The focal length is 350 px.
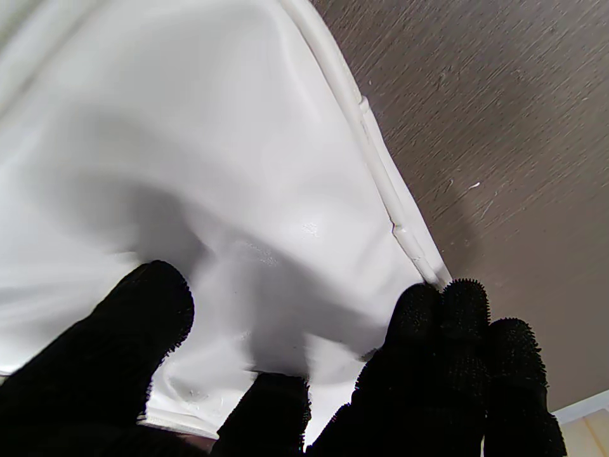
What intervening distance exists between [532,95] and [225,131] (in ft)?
0.371

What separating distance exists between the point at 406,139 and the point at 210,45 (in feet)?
0.268

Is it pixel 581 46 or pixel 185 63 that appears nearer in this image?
pixel 185 63

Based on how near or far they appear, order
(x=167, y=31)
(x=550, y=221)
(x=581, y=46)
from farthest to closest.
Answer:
1. (x=550, y=221)
2. (x=581, y=46)
3. (x=167, y=31)

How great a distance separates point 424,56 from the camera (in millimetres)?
118

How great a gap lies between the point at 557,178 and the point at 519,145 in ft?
0.091

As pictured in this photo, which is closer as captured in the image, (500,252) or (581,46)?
(581,46)

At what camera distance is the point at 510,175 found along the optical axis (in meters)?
0.144

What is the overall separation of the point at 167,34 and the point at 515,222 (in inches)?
6.19

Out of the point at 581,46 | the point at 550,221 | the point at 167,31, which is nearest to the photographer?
the point at 167,31

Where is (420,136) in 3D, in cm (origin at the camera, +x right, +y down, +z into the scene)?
(4.6, -3.6, 13.4)

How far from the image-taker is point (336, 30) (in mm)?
113

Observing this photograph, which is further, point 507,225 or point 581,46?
point 507,225

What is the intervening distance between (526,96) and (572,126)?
1.01 inches

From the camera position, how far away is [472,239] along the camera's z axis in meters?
0.164

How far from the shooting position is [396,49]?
0.117m

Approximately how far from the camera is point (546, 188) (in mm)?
147

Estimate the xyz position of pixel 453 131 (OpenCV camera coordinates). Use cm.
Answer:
(5.9, -3.8, 13.3)

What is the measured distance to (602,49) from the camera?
0.373 ft

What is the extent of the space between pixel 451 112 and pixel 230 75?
0.283 feet

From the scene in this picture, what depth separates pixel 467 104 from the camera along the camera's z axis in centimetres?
12.7

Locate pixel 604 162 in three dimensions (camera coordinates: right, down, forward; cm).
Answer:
(12.8, -2.9, 13.8)

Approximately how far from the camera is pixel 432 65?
4.70 inches
